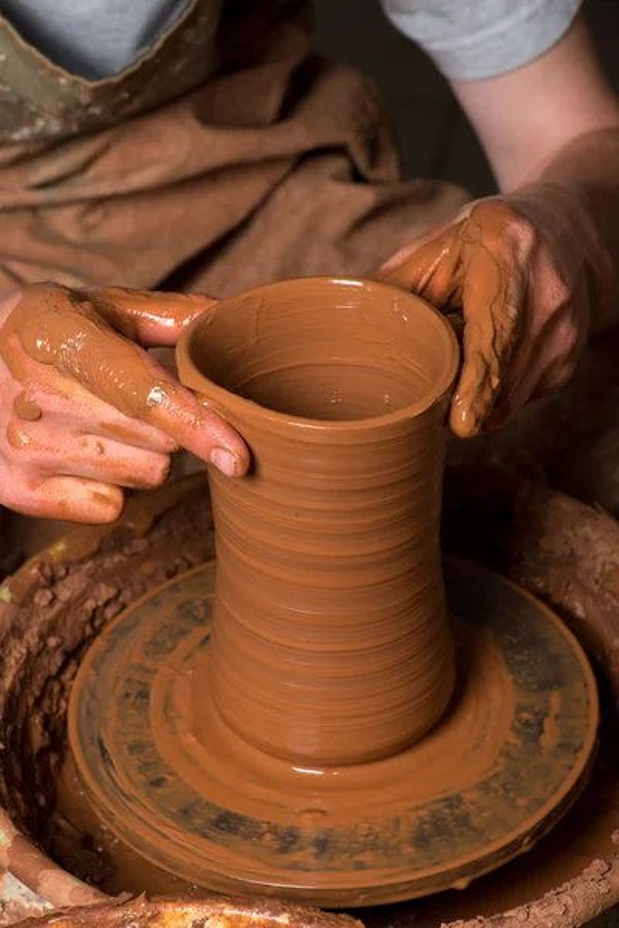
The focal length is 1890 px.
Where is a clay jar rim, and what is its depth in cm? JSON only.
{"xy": [322, 426], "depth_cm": 75.4}
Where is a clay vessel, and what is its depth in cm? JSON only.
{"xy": [330, 515], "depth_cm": 77.9}
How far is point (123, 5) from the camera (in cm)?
97.9
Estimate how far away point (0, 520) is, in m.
1.042
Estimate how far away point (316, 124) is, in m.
1.110
